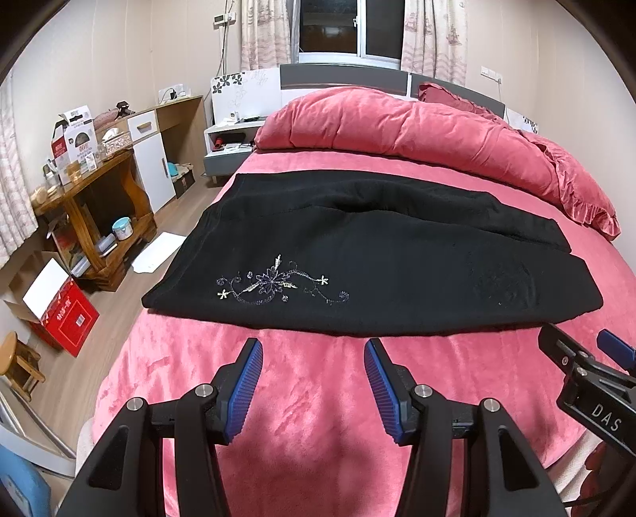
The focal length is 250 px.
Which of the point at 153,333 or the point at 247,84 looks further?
the point at 247,84

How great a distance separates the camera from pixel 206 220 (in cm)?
41.1

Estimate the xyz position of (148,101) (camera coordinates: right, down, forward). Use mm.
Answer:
(-1424, -1530, 1332)

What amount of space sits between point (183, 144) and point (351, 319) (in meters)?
2.317

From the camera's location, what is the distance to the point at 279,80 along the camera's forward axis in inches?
53.58

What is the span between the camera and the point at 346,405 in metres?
0.199

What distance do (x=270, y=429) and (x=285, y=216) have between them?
0.960ft

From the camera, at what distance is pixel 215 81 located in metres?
1.332

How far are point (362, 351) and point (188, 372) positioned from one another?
181 mm

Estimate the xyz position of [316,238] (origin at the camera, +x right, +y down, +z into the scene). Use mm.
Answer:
(5, -56, 343)

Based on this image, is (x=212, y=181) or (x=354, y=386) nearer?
(x=354, y=386)

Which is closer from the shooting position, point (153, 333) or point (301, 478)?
point (301, 478)

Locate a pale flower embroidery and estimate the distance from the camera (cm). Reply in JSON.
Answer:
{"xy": [274, 284], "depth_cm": 28.9}

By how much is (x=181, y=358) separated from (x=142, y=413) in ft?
0.636

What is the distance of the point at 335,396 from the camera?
0.205 m

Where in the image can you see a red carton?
(64, 314)

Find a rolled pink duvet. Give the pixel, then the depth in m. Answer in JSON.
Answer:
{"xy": [417, 135], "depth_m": 0.587}

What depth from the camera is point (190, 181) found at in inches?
68.12

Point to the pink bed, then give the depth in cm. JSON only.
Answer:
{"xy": [318, 397], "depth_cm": 20.5}

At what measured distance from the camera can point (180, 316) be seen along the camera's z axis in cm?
26.8

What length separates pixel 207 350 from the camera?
0.774ft

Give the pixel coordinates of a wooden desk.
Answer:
[91, 198]
